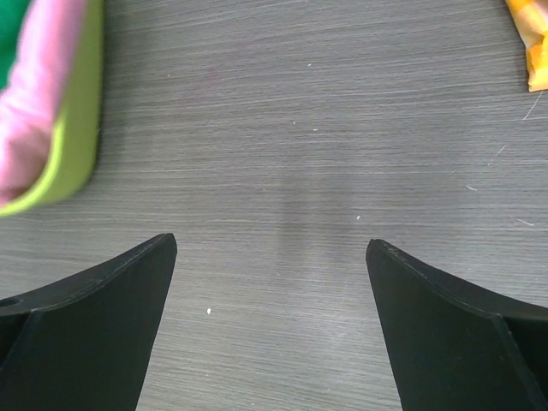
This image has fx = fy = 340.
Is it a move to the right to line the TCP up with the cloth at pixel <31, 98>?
Nope

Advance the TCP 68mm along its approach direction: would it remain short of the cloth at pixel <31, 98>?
Yep

